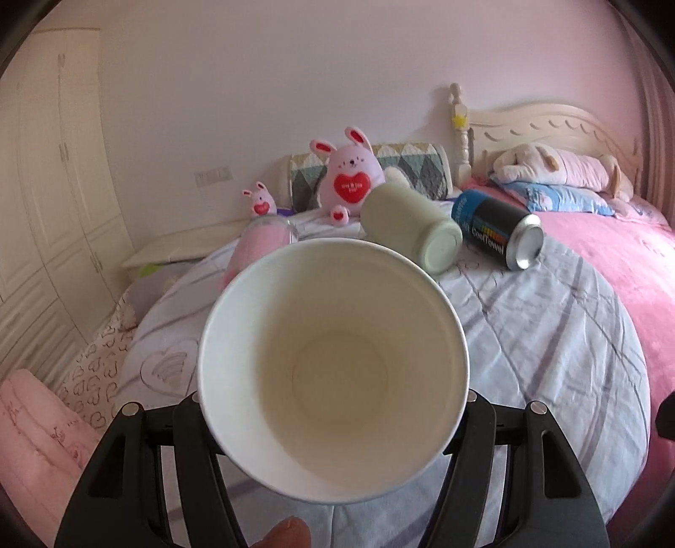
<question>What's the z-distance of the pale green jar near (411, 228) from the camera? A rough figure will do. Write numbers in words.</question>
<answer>Nine inches</answer>
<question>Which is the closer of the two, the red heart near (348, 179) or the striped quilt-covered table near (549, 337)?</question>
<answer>The striped quilt-covered table</answer>
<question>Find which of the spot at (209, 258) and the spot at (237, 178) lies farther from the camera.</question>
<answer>The spot at (237, 178)</answer>
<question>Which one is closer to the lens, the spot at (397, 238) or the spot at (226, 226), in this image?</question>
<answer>The spot at (397, 238)</answer>
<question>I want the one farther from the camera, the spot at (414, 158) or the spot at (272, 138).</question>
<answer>The spot at (272, 138)</answer>
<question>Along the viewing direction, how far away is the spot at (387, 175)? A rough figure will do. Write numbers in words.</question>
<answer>Thirty-seven inches</answer>
